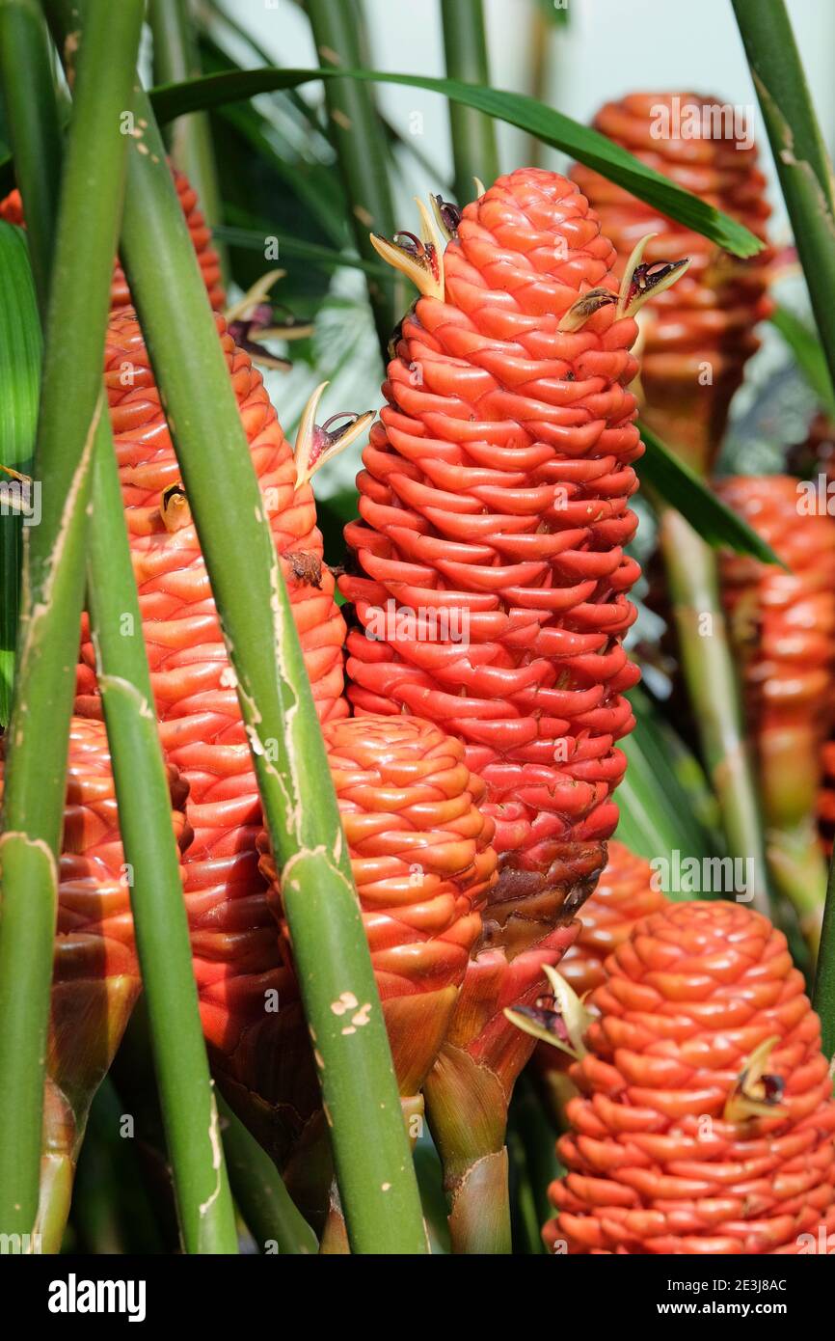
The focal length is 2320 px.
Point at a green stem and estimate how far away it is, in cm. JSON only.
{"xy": [157, 874], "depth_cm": 49.4}
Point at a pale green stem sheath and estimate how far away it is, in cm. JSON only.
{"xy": [715, 692], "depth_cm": 83.9}
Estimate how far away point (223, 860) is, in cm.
56.2
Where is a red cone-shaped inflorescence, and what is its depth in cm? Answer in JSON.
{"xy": [509, 604], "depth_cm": 56.6}
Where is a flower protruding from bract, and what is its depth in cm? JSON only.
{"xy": [325, 436], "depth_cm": 59.5}
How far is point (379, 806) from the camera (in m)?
0.534
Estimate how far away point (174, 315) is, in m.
0.484
